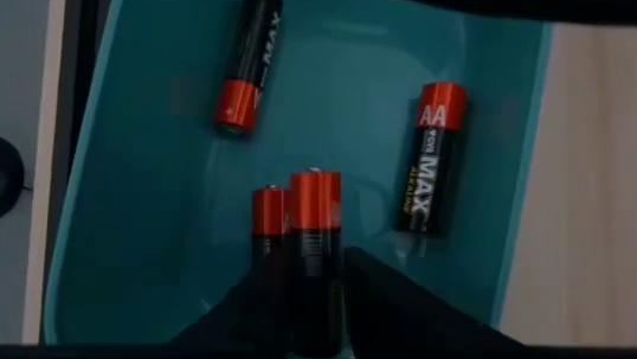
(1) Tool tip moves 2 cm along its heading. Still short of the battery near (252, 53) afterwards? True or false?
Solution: True
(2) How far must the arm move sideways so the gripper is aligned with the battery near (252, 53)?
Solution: Left 18 mm
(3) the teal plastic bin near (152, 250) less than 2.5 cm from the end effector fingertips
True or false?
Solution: False
